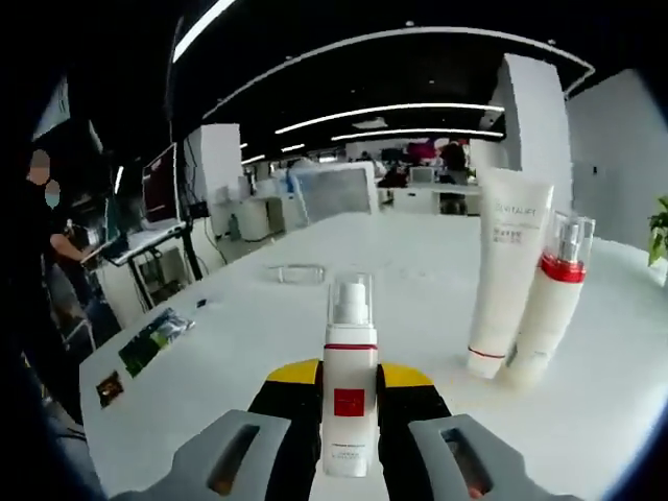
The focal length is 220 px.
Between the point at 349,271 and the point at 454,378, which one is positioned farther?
the point at 349,271

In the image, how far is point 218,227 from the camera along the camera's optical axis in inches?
148.48

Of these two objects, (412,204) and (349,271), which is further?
(412,204)

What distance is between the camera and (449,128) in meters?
4.119

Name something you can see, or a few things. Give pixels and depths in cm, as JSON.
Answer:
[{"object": "white bench", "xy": [407, 271], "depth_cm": 40.4}, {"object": "tall white tube", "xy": [505, 282], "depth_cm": 13.1}, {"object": "small pump bottle", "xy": [349, 381], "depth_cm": 9.6}]

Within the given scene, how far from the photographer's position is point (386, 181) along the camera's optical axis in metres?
2.232

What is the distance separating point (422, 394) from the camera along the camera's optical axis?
7.4 cm

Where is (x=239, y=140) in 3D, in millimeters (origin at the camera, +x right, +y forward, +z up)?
(-2304, 3779, 2598)

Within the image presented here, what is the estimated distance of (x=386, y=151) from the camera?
4746 millimetres

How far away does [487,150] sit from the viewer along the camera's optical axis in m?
3.979

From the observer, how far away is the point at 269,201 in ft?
11.616

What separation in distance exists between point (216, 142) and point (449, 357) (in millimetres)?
4892

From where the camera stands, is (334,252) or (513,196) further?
(334,252)

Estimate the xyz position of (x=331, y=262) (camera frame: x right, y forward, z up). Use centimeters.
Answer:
(-3.5, 47.8, -0.1)

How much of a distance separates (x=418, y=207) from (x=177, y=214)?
2056 millimetres

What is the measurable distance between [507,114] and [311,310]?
10.436 feet

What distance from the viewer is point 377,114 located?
436.2 centimetres

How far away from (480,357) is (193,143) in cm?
509.3
